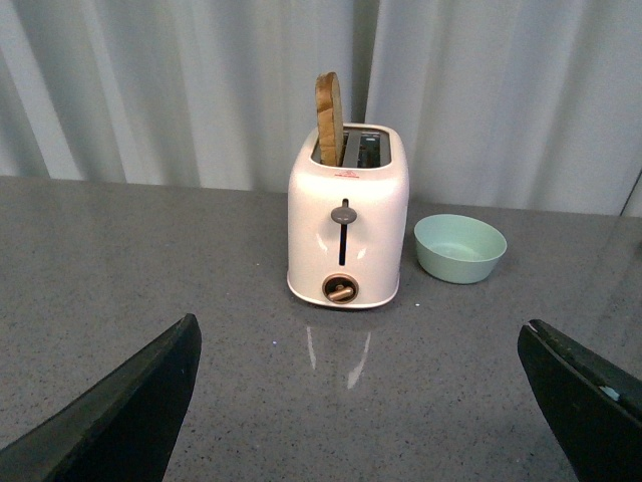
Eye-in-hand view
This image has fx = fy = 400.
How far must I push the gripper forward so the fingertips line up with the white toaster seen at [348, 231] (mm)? 270 mm
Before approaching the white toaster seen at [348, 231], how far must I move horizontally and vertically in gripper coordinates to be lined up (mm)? 19 mm right, then 114 mm down
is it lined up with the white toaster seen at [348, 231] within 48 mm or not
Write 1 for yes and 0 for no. 0
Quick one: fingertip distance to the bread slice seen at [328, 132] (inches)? 14.0 in
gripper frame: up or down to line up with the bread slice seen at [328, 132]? down
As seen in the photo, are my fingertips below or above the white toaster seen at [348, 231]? below
